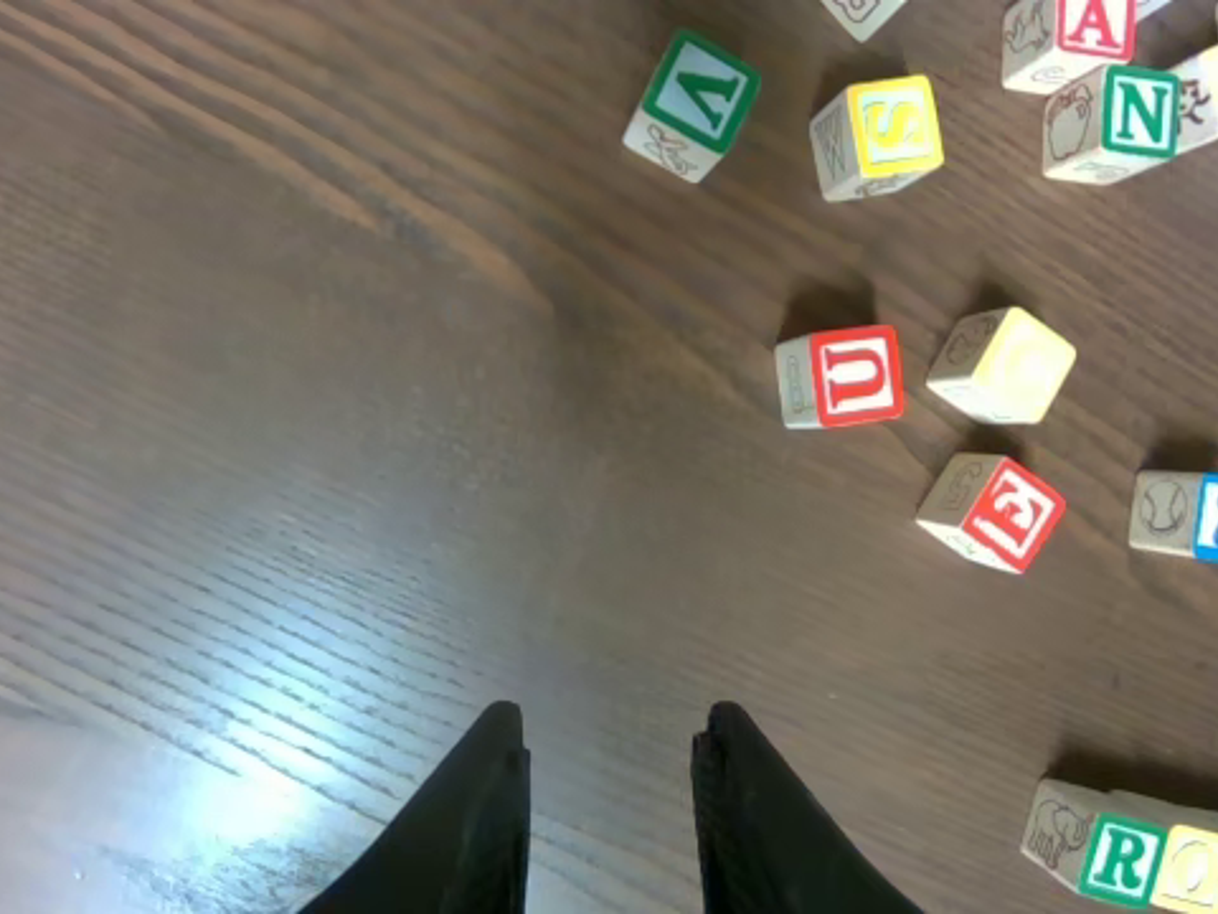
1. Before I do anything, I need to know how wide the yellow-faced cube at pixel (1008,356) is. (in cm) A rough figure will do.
4 cm.
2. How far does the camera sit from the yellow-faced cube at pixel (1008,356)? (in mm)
272 mm.
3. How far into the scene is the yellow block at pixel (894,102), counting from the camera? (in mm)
264 mm.
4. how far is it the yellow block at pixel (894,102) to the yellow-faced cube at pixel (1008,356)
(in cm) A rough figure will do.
9 cm.
